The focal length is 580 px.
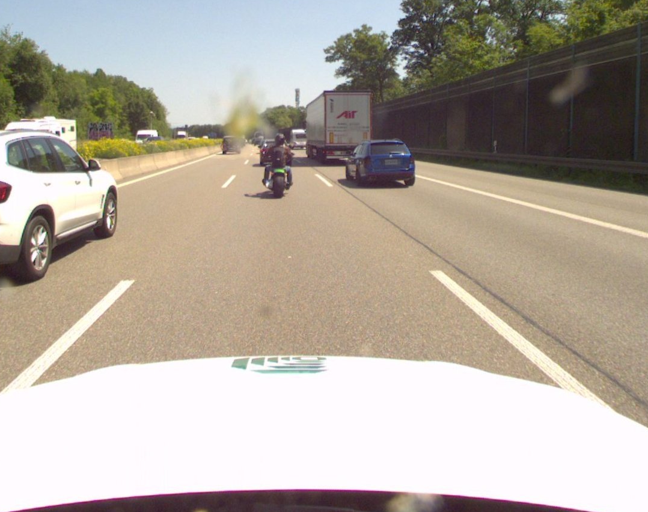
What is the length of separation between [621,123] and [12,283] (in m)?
19.8

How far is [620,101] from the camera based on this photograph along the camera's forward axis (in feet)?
65.3

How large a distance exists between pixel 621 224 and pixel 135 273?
801cm

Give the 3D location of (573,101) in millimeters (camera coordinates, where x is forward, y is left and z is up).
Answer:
(22905, -9588, 5973)

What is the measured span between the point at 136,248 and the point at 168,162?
2541cm

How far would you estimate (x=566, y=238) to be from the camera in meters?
9.06

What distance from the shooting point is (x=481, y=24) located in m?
71.1

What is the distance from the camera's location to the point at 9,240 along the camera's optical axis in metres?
5.75

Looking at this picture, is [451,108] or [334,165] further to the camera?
[451,108]

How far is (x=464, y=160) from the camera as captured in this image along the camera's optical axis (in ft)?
104

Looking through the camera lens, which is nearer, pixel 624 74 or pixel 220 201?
pixel 220 201

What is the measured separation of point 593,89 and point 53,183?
66.4 feet

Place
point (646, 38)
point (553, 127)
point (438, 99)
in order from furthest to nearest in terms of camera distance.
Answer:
point (438, 99)
point (553, 127)
point (646, 38)

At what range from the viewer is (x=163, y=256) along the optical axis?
7.74 metres

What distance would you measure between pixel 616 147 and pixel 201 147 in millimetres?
37133

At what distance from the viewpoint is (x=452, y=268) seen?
7.13 m

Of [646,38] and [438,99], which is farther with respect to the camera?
[438,99]

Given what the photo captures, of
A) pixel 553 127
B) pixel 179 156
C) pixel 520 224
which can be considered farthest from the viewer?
pixel 179 156

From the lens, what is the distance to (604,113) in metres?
20.8

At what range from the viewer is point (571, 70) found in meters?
22.9

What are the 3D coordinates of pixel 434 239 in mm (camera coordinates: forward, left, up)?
(8943, -1588, 280)

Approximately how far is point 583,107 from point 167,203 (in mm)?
16357

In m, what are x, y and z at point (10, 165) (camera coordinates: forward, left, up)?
(6.24, 3.56, 0.99)
